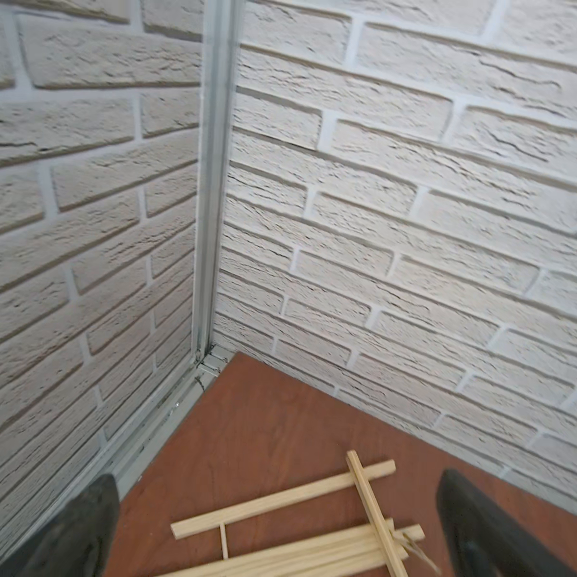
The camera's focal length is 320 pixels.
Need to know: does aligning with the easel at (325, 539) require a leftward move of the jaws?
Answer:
No.
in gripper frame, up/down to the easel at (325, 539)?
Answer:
37.7 centimeters down.
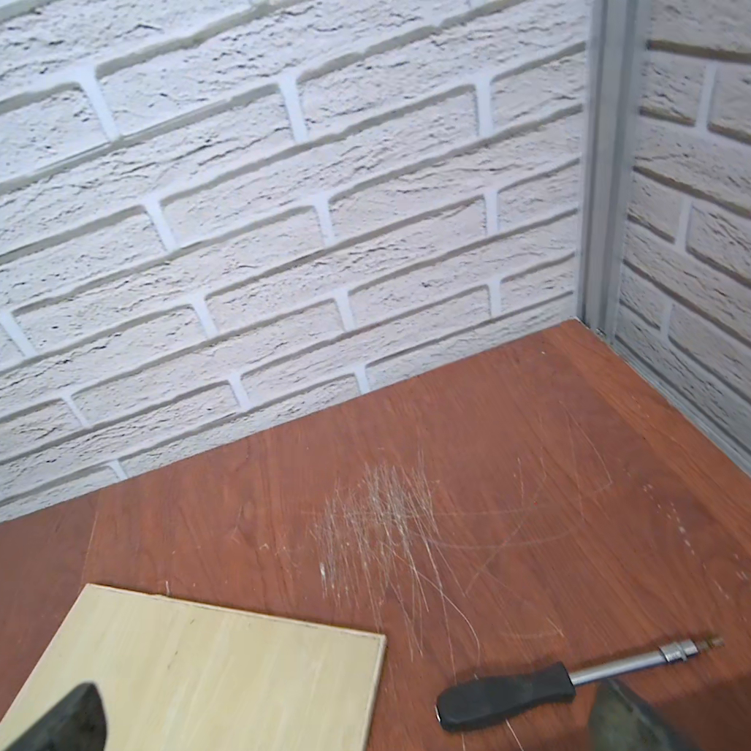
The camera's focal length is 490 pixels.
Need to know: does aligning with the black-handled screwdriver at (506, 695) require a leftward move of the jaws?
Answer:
No.
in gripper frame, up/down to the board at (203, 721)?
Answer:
24.9 centimeters down.
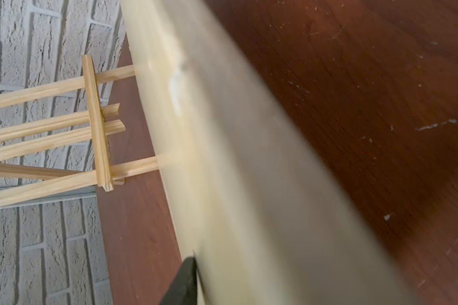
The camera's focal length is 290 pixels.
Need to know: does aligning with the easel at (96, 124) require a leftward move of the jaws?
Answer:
Yes.
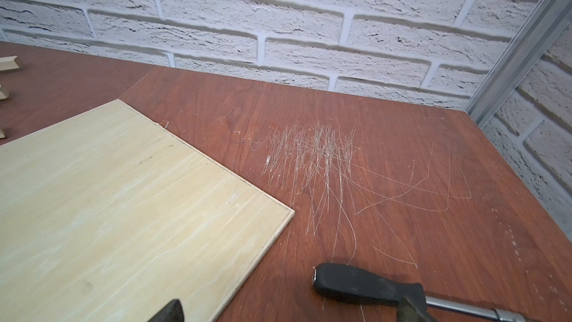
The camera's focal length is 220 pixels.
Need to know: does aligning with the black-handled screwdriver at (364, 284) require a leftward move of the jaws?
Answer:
No.
